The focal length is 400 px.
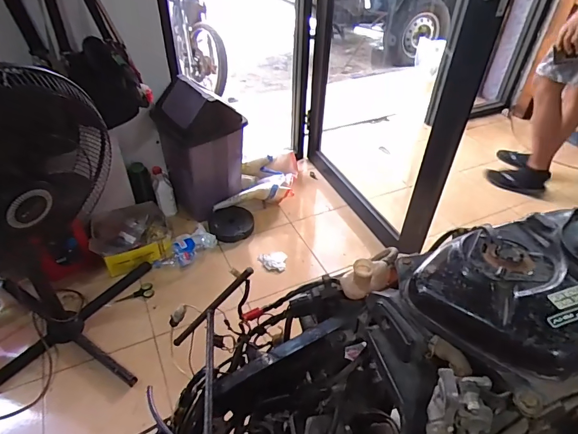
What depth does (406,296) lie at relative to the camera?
0.49m

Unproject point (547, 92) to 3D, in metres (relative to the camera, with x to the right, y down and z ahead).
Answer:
(1.086, -0.524, 1.670)

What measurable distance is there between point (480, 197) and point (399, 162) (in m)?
0.41

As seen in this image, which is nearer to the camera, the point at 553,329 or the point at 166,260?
the point at 553,329

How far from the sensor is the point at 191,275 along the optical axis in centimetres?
146.3

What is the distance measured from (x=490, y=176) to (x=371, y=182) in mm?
611

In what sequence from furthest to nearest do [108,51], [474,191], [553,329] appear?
[474,191] → [108,51] → [553,329]

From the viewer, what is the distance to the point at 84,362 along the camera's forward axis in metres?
1.25

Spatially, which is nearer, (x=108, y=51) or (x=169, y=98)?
(x=108, y=51)

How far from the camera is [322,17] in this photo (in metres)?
1.56

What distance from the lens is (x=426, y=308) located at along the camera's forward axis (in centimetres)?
47.4

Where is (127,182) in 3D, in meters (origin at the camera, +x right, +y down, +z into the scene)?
(-0.611, -0.129, 1.502)

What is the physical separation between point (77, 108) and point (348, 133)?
5.217ft

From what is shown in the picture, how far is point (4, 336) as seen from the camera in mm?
1281

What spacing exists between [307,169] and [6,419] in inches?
59.82

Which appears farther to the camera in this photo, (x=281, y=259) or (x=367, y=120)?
(x=367, y=120)

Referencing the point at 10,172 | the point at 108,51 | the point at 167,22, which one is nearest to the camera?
the point at 10,172

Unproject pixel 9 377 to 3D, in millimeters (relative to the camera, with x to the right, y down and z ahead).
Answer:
(-807, 464, 1149)

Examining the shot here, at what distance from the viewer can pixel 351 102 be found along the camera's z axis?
2602 millimetres

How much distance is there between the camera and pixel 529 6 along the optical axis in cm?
233.0

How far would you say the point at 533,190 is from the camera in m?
1.92

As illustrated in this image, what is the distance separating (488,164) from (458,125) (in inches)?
43.27

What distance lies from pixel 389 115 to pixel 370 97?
9.49 inches
